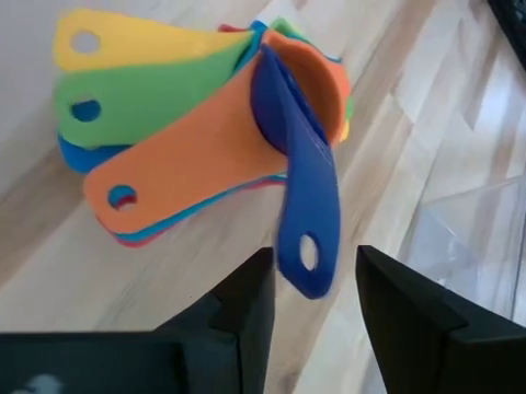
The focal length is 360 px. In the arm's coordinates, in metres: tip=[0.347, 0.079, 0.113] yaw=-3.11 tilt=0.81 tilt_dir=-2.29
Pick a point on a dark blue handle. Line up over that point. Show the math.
Dark blue handle: at (319, 197)
Where the gripper would land: (315, 262)
Error right in the image ≈ 0.003 m
Error up in the image ≈ 0.021 m
Image right, in the arm's axes = (cos(yaw), sin(yaw)) = (cos(-3.11), sin(-3.11)) = (-1.000, -0.032)
Image up, in the arm's axes = (-sin(yaw), cos(yaw)) = (0.032, -1.000)
Move = error right · image right + error up · image up = 0.003 · (-1.000, -0.032) + 0.021 · (0.032, -1.000) = (-0.002, -0.021) m
New position = tip + move = (0.347, 0.079) + (-0.002, -0.021) = (0.345, 0.058) m
Length of the move = √((-0.002)² + (-0.021)²) = 0.021 m
Already lined up (within 0.02 m)? 0.021 ≥ 0.02, so no
